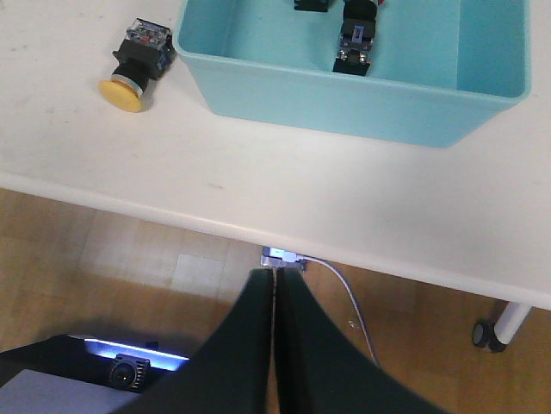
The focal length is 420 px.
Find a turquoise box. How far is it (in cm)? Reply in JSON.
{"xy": [344, 90], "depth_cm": 29.7}
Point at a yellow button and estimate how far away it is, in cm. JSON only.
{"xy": [133, 70], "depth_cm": 36.9}
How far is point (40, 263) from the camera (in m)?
1.146
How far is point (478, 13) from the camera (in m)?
0.367
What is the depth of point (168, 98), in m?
0.392
